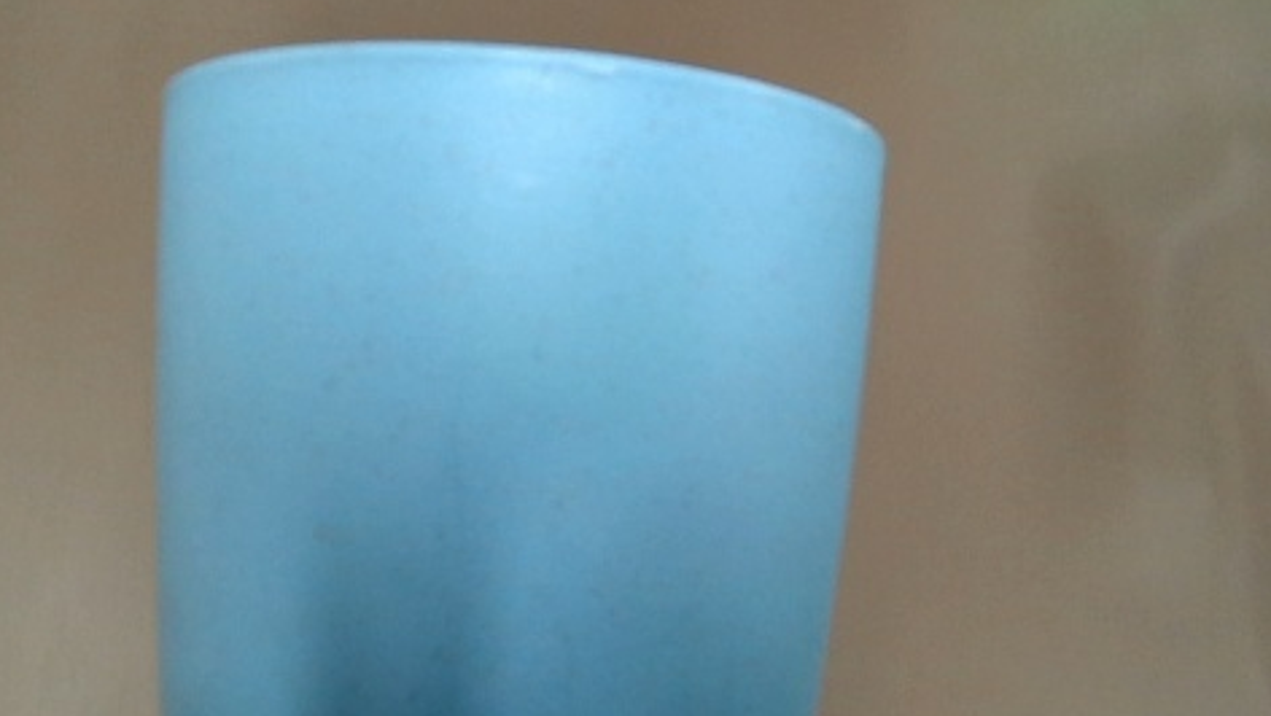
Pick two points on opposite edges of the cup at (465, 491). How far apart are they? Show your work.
Physical size: about 6.8 cm
Edge pixels: (159, 487), (845, 497)
Size in pixels = sqrt((845 - 159)^2 + (497 - 487)^2) = 686 px
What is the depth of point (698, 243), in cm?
9.0
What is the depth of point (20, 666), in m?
0.397
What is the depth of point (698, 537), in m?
0.094
